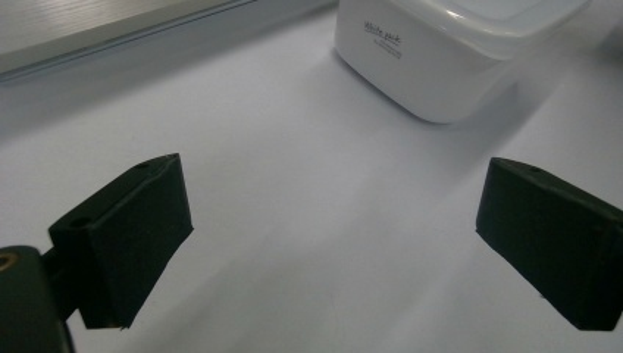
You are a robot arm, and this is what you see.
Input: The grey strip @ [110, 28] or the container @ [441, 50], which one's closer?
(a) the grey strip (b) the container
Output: b
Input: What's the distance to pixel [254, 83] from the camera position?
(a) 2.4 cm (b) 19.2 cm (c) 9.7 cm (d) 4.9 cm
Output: b
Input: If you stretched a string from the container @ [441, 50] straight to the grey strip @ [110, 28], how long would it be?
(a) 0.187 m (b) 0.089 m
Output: a
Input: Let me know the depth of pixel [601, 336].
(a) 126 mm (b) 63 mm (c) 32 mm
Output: a
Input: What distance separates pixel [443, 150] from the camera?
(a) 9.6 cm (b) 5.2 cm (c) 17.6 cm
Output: c
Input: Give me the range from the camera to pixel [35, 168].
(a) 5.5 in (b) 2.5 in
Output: a
